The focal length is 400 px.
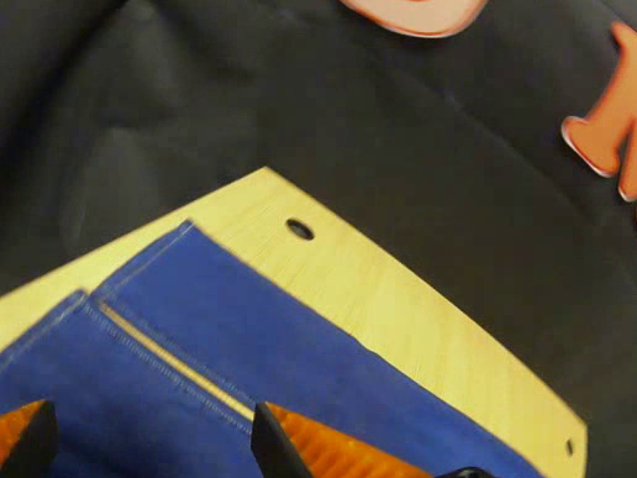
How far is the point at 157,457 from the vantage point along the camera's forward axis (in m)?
0.223

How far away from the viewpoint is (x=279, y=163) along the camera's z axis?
2.623ft

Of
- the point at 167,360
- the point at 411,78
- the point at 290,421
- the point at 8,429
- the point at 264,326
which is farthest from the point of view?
the point at 411,78

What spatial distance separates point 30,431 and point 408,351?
54.2 centimetres

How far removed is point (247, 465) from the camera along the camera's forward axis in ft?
0.866

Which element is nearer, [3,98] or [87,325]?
[87,325]

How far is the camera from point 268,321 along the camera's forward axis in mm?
426

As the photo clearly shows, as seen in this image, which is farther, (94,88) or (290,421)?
(94,88)

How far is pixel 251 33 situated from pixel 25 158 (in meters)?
0.571

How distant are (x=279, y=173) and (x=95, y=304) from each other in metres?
0.580

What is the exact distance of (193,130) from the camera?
0.795m

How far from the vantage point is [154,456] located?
0.223m

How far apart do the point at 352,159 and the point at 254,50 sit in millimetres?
298

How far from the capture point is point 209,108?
76.5cm

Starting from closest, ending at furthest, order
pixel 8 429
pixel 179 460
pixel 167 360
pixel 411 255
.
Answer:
pixel 8 429 < pixel 179 460 < pixel 167 360 < pixel 411 255

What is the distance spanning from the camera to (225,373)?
32.6cm

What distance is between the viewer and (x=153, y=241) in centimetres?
42.0

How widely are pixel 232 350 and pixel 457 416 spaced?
36.5 cm

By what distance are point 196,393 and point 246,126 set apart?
64.0 cm

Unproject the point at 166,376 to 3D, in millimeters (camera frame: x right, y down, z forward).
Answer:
(-116, 128, 284)

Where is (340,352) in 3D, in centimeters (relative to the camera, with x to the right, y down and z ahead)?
(3.3, 14.9, 45.7)

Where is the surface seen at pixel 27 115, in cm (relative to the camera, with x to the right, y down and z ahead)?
(-50.4, -27.1, 54.1)

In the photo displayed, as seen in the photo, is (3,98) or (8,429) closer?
(8,429)
